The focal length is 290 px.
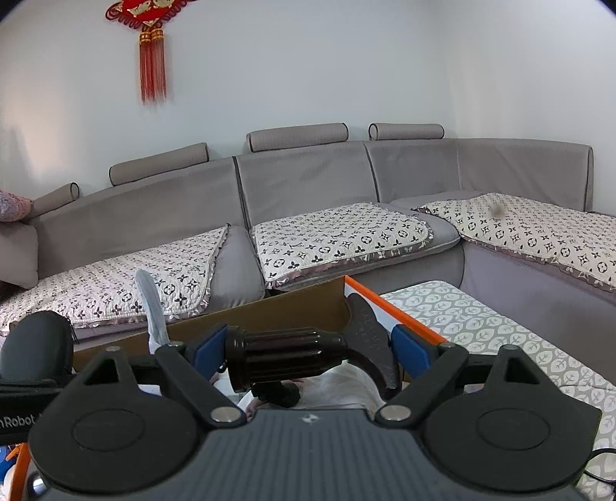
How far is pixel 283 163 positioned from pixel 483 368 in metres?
1.123

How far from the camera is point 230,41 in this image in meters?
0.921

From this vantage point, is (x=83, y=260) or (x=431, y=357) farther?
(x=83, y=260)

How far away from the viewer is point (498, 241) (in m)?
0.616

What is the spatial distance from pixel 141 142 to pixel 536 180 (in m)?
1.630

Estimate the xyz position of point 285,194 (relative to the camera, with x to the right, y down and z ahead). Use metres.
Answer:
(-0.115, -0.274, 1.113)

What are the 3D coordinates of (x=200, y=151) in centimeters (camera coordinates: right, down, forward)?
(-44.1, -43.4, 99.3)

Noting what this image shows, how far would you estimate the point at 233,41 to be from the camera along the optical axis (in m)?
0.927

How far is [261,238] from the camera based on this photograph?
0.805 m

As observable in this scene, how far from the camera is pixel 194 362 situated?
0.263 feet

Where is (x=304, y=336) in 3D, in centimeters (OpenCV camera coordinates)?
(-0.4, 2.6, 10.2)

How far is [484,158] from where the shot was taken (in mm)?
1125

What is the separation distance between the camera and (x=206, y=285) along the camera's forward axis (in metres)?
0.561

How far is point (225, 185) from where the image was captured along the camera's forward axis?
3.415 ft

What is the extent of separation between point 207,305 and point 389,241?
43.6cm

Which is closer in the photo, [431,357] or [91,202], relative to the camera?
[431,357]

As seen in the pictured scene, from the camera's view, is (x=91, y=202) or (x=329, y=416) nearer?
(x=329, y=416)

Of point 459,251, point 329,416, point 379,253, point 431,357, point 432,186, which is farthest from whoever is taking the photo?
point 432,186

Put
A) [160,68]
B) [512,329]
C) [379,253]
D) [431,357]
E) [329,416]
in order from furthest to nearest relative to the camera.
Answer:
[160,68], [379,253], [512,329], [431,357], [329,416]

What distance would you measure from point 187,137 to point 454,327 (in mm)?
1152

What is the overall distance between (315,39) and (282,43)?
159mm

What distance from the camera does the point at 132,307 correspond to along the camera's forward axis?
51.2cm

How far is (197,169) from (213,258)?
0.526m
